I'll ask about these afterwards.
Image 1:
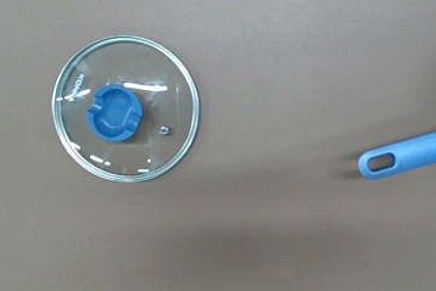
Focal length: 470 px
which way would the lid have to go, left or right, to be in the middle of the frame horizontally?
Right

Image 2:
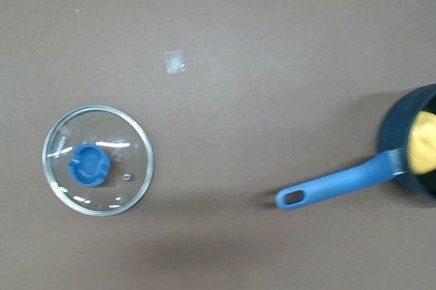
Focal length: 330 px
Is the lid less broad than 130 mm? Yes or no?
No

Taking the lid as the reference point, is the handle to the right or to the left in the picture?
Right

